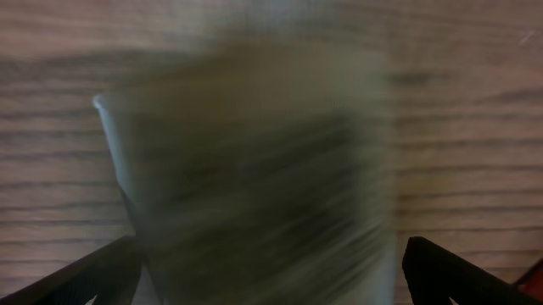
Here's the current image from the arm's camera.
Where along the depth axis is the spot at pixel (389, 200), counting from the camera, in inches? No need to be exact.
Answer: 5 inches
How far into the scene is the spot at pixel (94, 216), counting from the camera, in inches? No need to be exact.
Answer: 4 inches
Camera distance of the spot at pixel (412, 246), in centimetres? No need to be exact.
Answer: 9 centimetres
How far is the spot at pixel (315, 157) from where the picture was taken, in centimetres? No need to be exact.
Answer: 11 centimetres
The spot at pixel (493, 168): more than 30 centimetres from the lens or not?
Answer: No
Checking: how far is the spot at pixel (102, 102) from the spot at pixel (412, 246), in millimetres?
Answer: 120 millimetres
